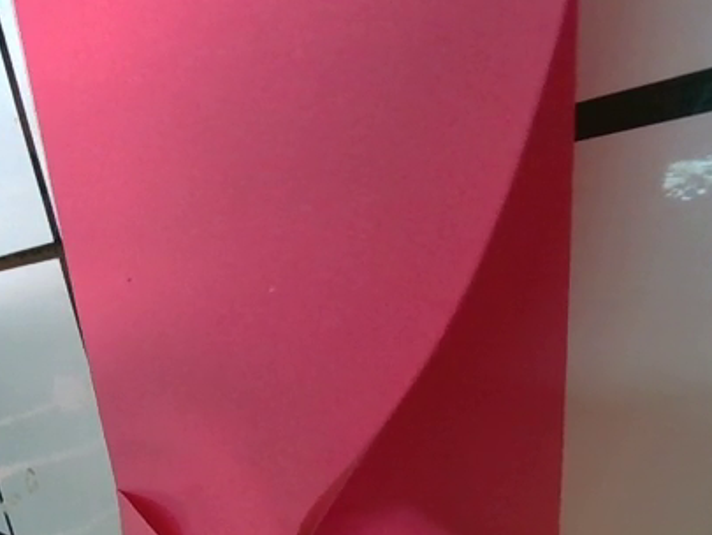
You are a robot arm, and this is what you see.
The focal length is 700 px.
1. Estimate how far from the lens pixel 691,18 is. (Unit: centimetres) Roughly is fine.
7
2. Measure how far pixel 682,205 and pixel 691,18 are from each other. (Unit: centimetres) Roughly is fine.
2
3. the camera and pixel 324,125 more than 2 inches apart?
yes
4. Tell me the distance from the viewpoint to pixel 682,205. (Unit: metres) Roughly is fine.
0.07
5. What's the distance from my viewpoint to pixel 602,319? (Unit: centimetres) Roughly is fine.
8
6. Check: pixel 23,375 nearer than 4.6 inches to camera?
no
